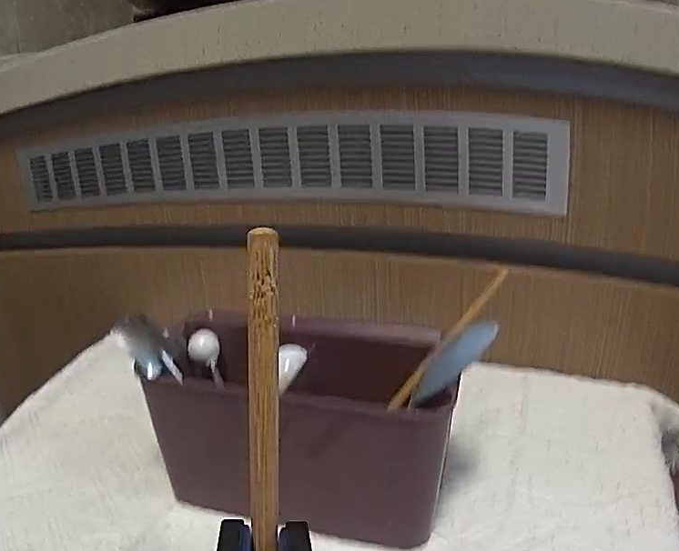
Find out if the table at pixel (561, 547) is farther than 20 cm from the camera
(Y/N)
Y.
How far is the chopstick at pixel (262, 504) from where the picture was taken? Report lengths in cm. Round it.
Approx. 11 cm.
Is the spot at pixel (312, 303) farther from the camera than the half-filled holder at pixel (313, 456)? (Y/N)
Y.
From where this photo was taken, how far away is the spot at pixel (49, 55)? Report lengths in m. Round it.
Approx. 0.51 m.
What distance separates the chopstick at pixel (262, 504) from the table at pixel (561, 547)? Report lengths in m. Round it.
Approx. 0.27 m.
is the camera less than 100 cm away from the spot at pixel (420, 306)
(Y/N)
Y.
